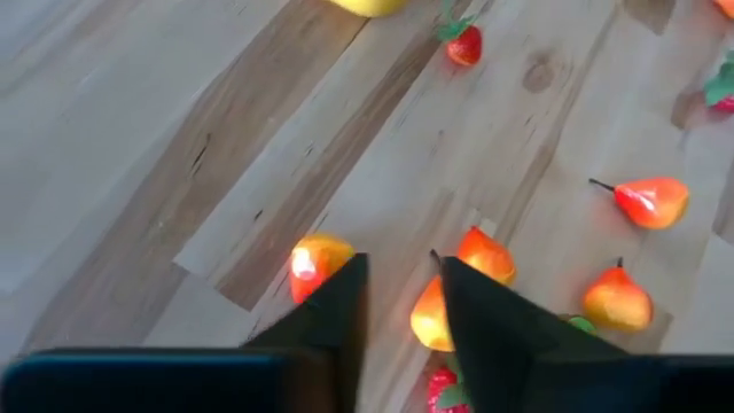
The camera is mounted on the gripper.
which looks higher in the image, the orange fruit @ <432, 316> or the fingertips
the fingertips
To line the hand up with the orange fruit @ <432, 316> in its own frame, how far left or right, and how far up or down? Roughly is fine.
right 2cm, down 5cm
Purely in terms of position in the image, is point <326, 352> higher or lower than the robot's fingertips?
lower
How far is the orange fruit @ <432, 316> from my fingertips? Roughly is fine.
7cm
